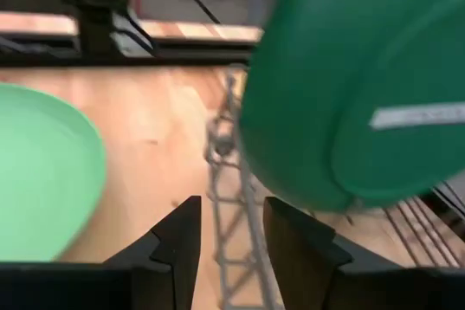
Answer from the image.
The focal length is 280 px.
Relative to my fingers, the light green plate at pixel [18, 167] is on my left.
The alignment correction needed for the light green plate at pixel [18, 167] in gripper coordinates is 201 mm left and 52 mm down.
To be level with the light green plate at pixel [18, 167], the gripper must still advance 160 mm.
